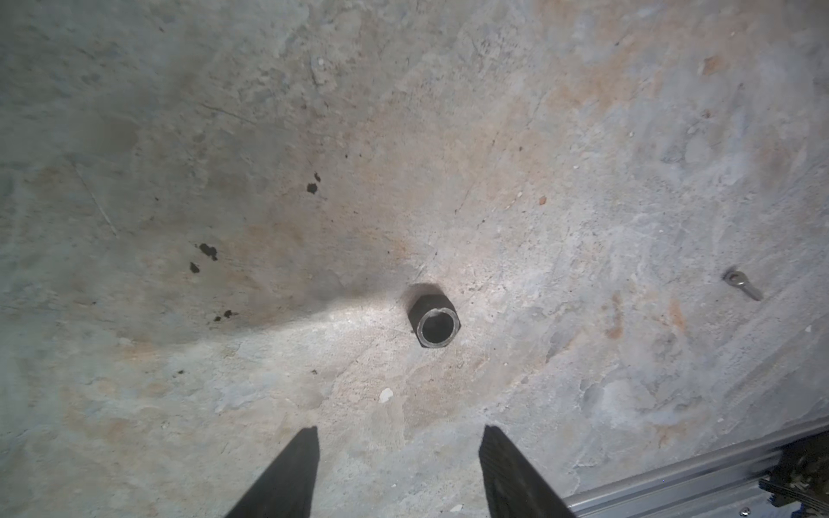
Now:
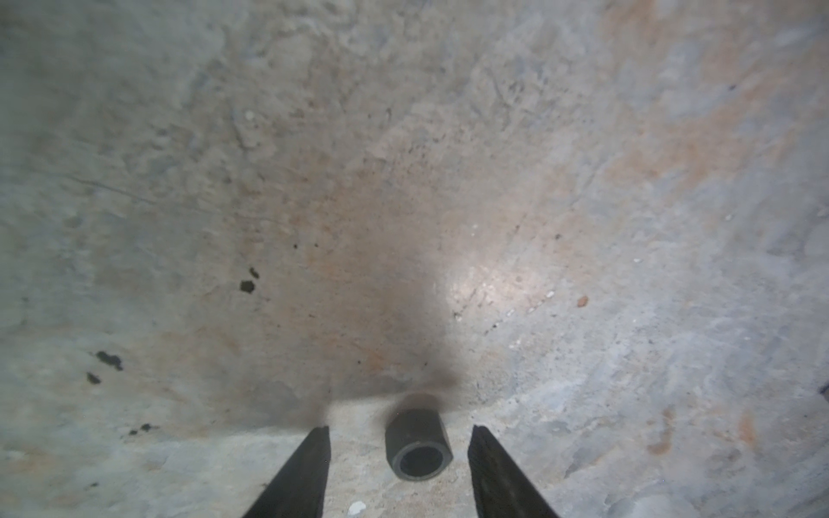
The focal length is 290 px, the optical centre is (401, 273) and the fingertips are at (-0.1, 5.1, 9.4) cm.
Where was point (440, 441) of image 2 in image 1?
[451, 309]
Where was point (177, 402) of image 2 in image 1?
[254, 290]
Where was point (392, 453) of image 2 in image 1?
[417, 321]
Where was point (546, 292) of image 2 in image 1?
[516, 192]
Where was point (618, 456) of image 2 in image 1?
[584, 341]
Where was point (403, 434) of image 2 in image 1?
[424, 305]
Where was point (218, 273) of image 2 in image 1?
[293, 177]
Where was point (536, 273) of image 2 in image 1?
[508, 177]
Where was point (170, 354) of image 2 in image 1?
[253, 246]
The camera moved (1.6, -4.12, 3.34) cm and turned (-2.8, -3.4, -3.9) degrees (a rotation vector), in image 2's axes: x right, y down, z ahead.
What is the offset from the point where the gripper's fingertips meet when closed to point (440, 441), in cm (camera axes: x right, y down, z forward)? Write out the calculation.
In image 1: (451, 309)
Lens distortion: small
Corrected for the turn = (451, 309) rotated by (2.8, 3.4, 3.9) degrees = (466, 299)
Shift in y = 299 - 441 = -142 px
Pixels from centre = 299 - 273 = 26 px
Depth = (focal length · move down - pixels from centre · move ahead) / shift = (290 · (-4.12) - 26 · 3.34) / (-142) = (-1194.8 - 86.84) / (-142) = -1281.64 / (-142) = 9.0 cm
Right of the camera ≈ 1.2 cm
Down from the camera ≈ 4.9 cm
Offset = (right, down, depth) - fingertips = (1.2, 4.9, 9.0) - (-0.1, 5.1, 9.4) = (1.3, -0.2, -0.4) cm
Is that point where the fingertips would close? yes
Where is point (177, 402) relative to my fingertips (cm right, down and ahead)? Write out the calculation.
In image 1: (254, 290)
Lens distortion: small
Corrected for the turn = (254, 290) rotated by (2.8, 3.4, 3.9) degrees = (275, 266)
Shift in y = 266 - 402 = -136 px
Pixels from centre = 266 - 273 = -7 px
Depth = (focal length · move down - pixels from centre · move ahead) / shift = (290 · (-4.12) - (-7) · 3.34) / (-136) = (-1194.8 - (-23.38)) / (-136) = -1171.42 / (-136) = 8.6 cm
Right of the camera ≈ -6.6 cm
Down from the camera ≈ 3.6 cm
Offset = (right, down, depth) - fingertips = (-6.6, 3.6, 8.6) - (-0.1, 5.1, 9.4) = (-6.5, -1.5, -0.8) cm
Is that point where the fingertips would close? no
